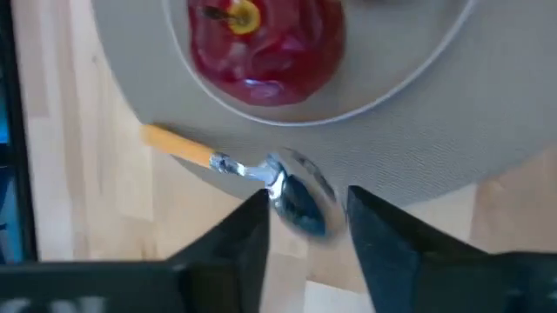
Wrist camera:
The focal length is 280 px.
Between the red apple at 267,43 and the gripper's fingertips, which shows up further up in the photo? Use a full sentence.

In the photo, the red apple at 267,43 appears further up.

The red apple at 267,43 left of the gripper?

yes

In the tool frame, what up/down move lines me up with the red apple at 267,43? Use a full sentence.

For the arm to point straight at the red apple at 267,43, its up/down shift in the gripper frame is 5.9 cm up.

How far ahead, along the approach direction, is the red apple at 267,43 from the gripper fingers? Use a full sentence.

The fingertips would draw even with the red apple at 267,43 after a forward move of 2.0 cm.

